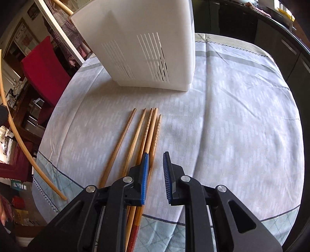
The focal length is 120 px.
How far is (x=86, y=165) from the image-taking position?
15.6 cm

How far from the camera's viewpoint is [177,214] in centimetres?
10.4

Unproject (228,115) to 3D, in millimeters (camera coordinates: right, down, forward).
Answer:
(99, -16, 135)

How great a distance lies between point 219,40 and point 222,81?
16.8cm

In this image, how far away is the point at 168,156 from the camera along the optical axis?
0.111 metres

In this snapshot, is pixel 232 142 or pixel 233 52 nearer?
pixel 232 142

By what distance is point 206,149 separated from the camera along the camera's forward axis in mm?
127

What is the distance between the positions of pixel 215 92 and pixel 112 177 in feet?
0.609

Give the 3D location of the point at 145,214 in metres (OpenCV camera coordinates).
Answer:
(-0.010, 0.101, 0.112)

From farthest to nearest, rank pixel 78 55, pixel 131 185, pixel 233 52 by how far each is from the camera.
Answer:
pixel 78 55, pixel 233 52, pixel 131 185

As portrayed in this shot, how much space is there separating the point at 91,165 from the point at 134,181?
0.111 meters

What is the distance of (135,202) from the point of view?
65mm

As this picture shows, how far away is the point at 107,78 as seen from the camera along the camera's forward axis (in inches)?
9.11

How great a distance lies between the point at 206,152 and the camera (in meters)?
0.125

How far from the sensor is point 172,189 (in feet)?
0.235

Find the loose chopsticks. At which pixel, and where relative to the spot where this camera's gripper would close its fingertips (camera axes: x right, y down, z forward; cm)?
[147,131], offset (-1.0, -3.1, 2.2)

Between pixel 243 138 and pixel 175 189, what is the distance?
0.112 m

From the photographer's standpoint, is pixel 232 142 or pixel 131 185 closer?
pixel 131 185
